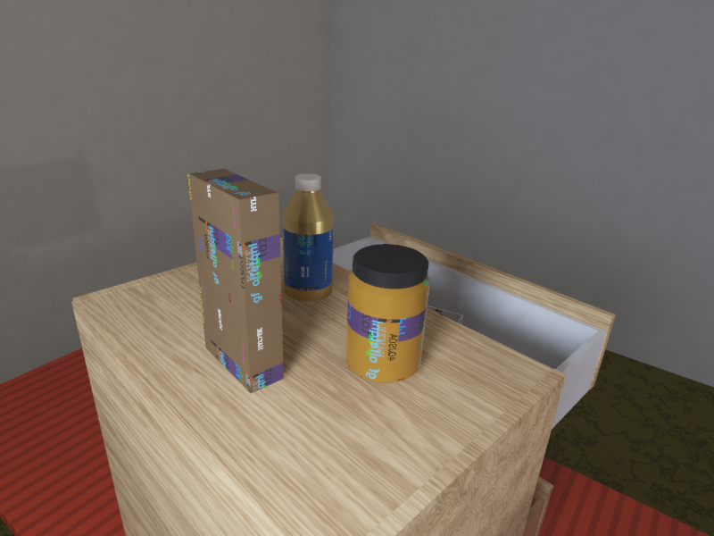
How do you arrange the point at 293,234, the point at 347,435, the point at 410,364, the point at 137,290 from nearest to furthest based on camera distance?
the point at 347,435
the point at 410,364
the point at 293,234
the point at 137,290

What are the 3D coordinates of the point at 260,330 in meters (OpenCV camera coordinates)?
(-0.086, 0.056, 0.442)

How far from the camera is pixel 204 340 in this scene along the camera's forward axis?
0.537 m

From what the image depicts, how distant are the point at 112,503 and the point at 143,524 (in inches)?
8.57

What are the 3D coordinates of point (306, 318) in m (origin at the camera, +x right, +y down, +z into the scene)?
(-0.059, 0.059, 0.587)

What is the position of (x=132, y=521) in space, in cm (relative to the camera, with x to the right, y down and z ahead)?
(-31.6, 35.6, 70.5)

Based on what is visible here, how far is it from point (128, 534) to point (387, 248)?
2.069 ft

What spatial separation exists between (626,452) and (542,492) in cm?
172.4

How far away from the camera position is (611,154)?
8.265ft

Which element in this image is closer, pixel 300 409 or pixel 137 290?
pixel 300 409

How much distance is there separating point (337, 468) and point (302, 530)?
0.058m

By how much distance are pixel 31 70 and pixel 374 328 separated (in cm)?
215.7

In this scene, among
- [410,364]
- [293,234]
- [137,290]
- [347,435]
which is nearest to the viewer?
[347,435]

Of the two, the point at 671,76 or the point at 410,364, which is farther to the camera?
the point at 671,76

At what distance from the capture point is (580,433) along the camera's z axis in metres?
2.239

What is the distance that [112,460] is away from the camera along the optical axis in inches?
27.16

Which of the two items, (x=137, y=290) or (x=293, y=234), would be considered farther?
(x=137, y=290)

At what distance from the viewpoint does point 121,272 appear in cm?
253.6

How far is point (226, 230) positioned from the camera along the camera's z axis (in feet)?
1.355

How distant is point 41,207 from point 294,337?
2068 mm

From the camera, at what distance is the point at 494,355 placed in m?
0.534

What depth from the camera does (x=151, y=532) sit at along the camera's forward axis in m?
0.637

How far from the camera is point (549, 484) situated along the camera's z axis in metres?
0.738
